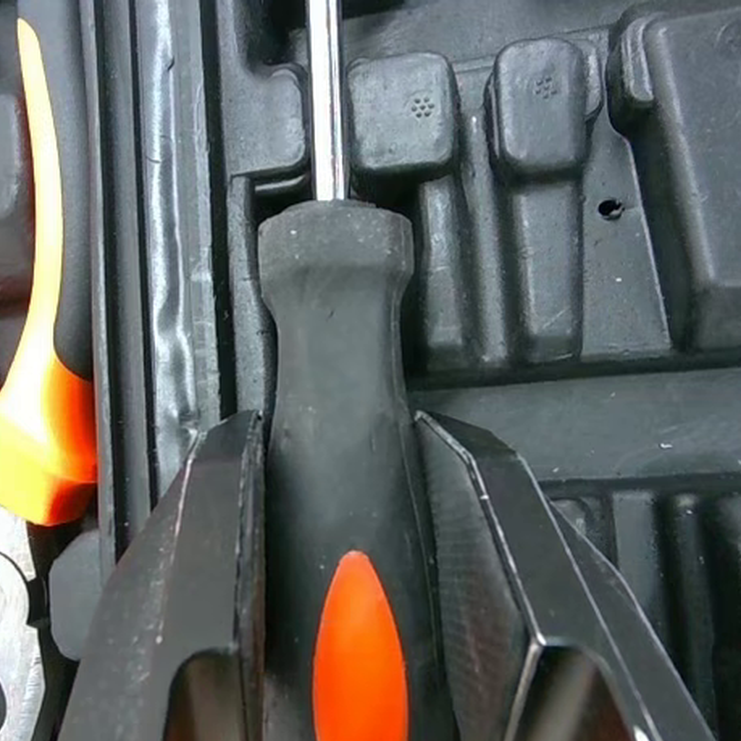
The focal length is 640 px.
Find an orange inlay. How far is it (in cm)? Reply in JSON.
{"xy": [333, 648], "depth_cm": 7.5}
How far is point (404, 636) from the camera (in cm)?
7.6
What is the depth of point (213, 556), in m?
0.07
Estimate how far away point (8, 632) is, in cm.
10.9
